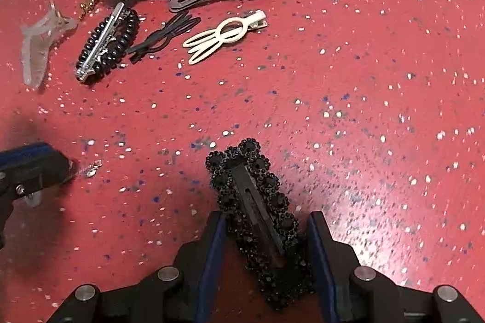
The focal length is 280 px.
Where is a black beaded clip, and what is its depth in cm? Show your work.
Location: (261, 222)
Endpoints: (233, 236), (288, 210)
Apparent size = √((288 - 233)² + (236 - 210)²) = 61 px
Physical size ≈ 2.7 cm
Depth = focal length · physical size / apparent size = 280 · 2.7 / 61 = 12.4 cm
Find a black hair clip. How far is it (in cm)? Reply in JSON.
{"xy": [181, 21], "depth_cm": 17.4}
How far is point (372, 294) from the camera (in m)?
0.07
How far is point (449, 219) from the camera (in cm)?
12.2
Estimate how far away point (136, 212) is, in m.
0.14
